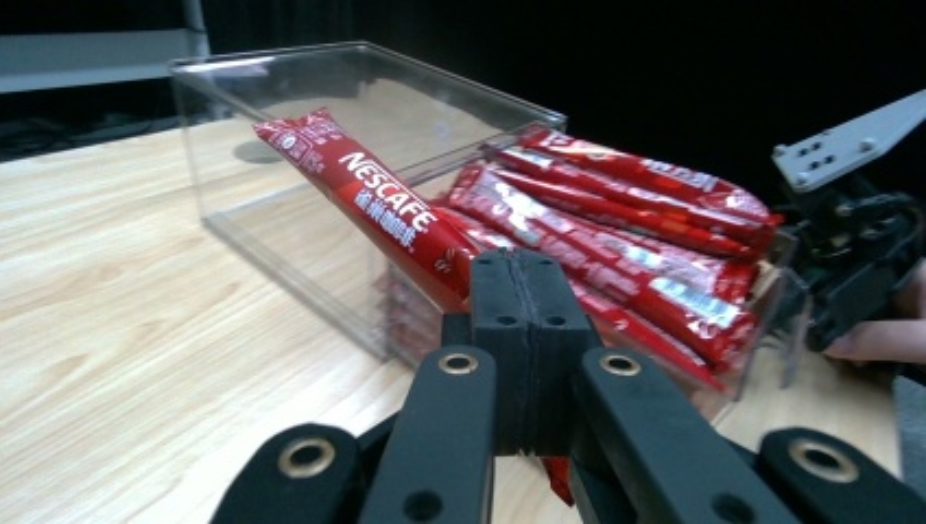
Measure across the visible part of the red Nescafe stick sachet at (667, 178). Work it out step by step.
Real span ≈ 13.2 cm
Opposite edges: (524, 135), (766, 209)
Span in pixels = √((766 - 524)² + (209 - 135)²) = 253 px
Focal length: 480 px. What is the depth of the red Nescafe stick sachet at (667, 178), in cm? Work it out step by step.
Distance = focal length × real span / span in pixels = 480 × 13.2 / 253 = 25.0 cm
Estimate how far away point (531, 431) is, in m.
0.081
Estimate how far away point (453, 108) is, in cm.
32.1
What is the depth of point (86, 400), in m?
0.219
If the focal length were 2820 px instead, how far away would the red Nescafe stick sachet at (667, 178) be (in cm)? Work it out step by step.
Distance = focal length × real span / span in pixels = 2820 × 13.2 / 253 = 147.1 cm
